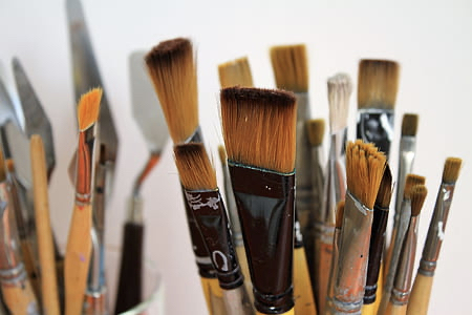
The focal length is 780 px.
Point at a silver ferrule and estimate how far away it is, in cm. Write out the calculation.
Position in the image: (352, 256)
Edges: (347, 312), (358, 201)
Apparent size = √((358 − 347)² + (312 − 201)²) = 112 px
Real size ≈ 3.8 cm
Depth = focal length × real size ÷ apparent size = 780 × 3.8 ÷ 112 = 26.5 cm
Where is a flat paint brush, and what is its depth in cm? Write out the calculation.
Position in the image: (377, 101)
Edges: (378, 60), (379, 149)
Apparent size = √((379 − 378)² + (149 − 60)²) = 89 px
Real size ≈ 3.5 cm
Depth = focal length × real size ÷ apparent size = 780 × 3.5 ÷ 89 = 30.7 cm
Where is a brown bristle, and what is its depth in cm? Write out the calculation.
Position in the image: (175, 85)
Edges: (168, 41), (185, 140)
Apparent size = √((185 − 168)² + (140 − 41)²) = 100 px
Real size ≈ 3.7 cm
Depth = focal length × real size ÷ apparent size = 780 × 3.7 ÷ 100 = 28.9 cm
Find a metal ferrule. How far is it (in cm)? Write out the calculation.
Position in the image: (436, 230)
Edges: (426, 275), (448, 184)
Apparent size = √((448 − 426)² + (275 − 184)²) = 94 px
Real size ≈ 3.4 cm
Depth = focal length × real size ÷ apparent size = 780 × 3.4 ÷ 94 = 28.2 cm
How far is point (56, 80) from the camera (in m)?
0.394
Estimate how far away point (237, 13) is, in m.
0.390
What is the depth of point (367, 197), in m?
0.260
